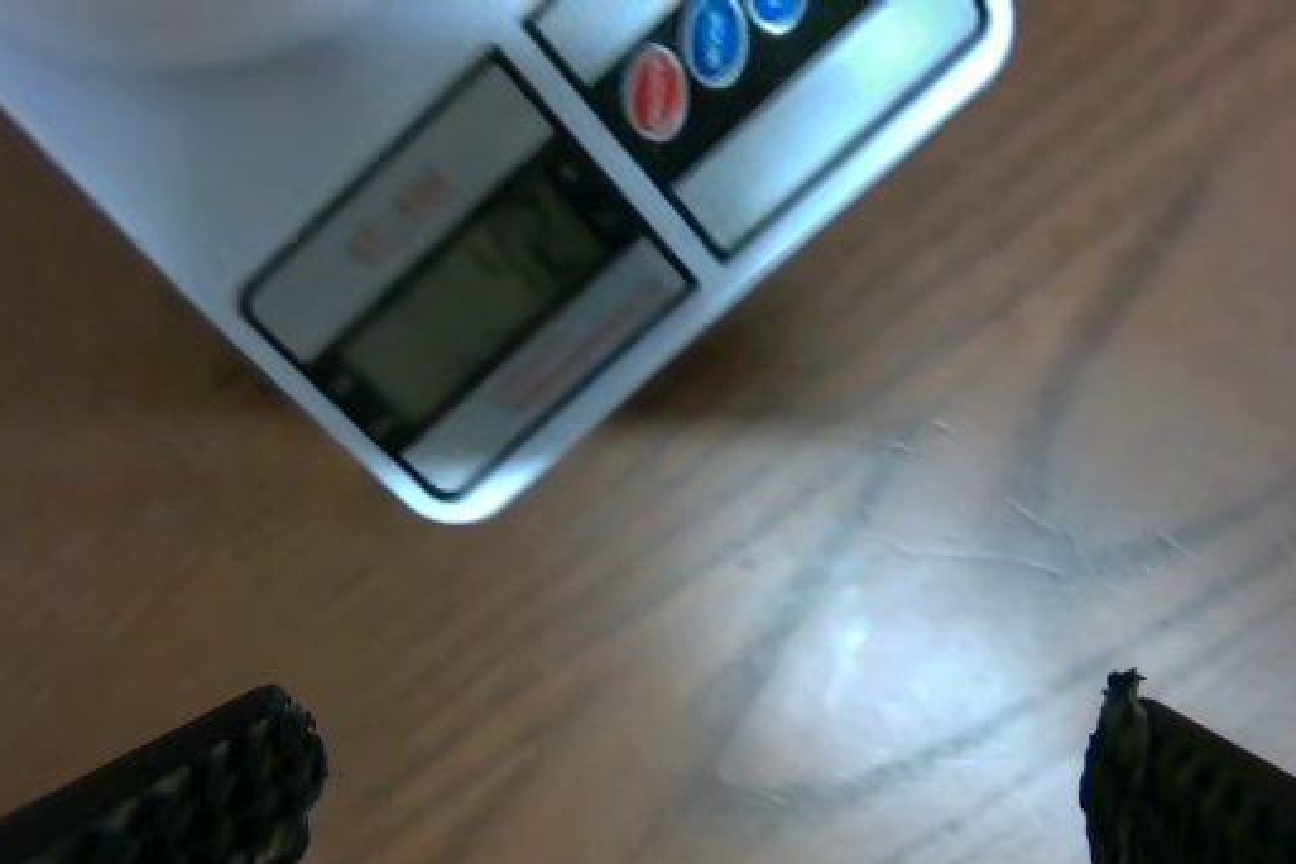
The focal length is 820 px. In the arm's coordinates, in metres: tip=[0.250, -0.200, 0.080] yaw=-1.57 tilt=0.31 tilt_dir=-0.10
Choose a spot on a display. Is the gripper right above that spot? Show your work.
Display: pixel (526, 253)
Going straight down, the gripper lands at: (691, 547)
Error right in the image ≈ -0.032 m
Error up in the image ≈ 0.062 m
Image right, in the arm's axes = (cos(yaw), sin(yaw)) = (cos(-1.57), sin(-1.57)) = (0.001, -1.000)
Image up, in the arm's axes = (-sin(yaw), cos(yaw)) = (1.000, 0.001)
Move = error right * image right + error up * image up = -0.032 * (0.001, -1.000) + 0.062 * (1.000, 0.001) = (0.062, 0.032) m
Target = tip + move = (0.250, -0.200) + (0.062, 0.032) = (0.312, -0.168) m
Length of the move = sqrt(0.062^2 + 0.032^2) = 0.070 m
Lined up (within 0.02 m)? 0.070 >= 0.02, so no
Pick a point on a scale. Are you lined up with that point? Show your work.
Scale: pixel (463, 200)
Going straight down, the gripper lands at: (691, 547)
Error right in the image ≈ -0.043 m
Error up in the image ≈ 0.071 m
Image right, in the arm's axes = (cos(yaw), sin(yaw)) = (cos(-1.57), sin(-1.57)) = (0.001, -1.000)
Image up, in the arm's axes = (-sin(yaw), cos(yaw)) = (1.000, 0.001)
Move = error right * image right + error up * image up = -0.043 * (0.001, -1.000) + 0.071 * (1.000, 0.001) = (0.071, 0.043) m
Target = tip + move = (0.250, -0.200) + (0.071, 0.043) = (0.321, -0.157) m
Length of the move = sqrt(0.071^2 + 0.043^2) = 0.083 m
Lined up (within 0.02 m)? 0.083 >= 0.02, so no
